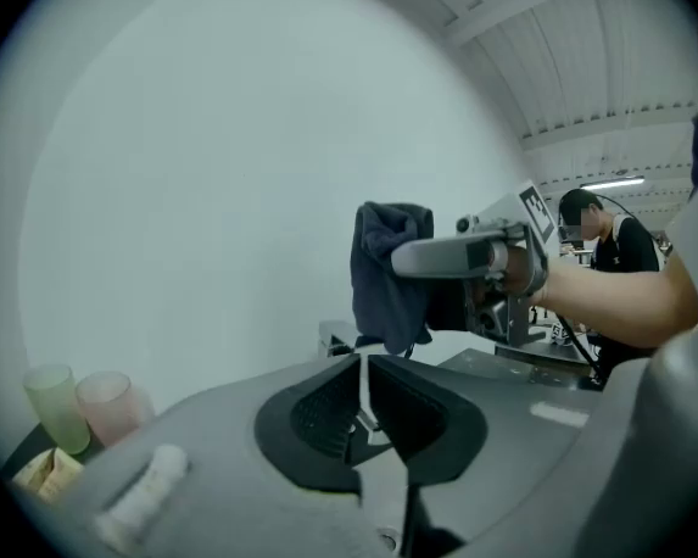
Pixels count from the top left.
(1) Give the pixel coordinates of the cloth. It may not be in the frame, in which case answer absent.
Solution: (389, 279)
